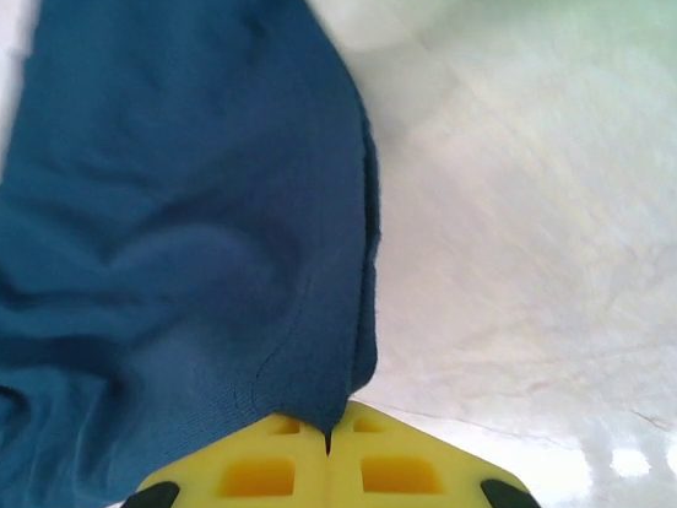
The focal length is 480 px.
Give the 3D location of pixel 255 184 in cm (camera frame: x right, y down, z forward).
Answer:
(-4.4, -3.7, 25.7)

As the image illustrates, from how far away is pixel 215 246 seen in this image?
10.47 inches

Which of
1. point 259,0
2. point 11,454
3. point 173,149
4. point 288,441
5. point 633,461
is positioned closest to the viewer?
point 288,441

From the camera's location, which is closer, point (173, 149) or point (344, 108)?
point (344, 108)

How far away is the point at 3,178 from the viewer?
0.332 metres

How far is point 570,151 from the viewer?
0.217 m

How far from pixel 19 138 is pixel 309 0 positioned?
22.4 centimetres

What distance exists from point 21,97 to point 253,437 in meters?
0.344

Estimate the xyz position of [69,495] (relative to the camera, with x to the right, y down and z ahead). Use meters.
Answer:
(-0.169, 0.151, 0.295)

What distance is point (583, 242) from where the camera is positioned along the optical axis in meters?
0.220

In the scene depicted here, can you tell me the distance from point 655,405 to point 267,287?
18.5cm

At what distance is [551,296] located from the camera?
0.228m

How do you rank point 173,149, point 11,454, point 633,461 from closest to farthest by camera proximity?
point 633,461 < point 173,149 < point 11,454

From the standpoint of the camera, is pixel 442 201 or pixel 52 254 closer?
pixel 442 201

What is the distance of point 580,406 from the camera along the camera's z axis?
0.753 feet

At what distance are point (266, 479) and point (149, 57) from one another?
0.876ft

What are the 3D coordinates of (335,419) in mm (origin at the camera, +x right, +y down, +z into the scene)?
(-1, 28, 82)

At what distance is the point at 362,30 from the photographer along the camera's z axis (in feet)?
0.789

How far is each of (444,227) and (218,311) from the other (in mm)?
125

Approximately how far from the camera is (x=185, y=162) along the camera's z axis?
274mm

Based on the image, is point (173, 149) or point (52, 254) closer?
point (173, 149)

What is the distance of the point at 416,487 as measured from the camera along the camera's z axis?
7.3 centimetres

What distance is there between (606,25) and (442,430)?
0.204 meters
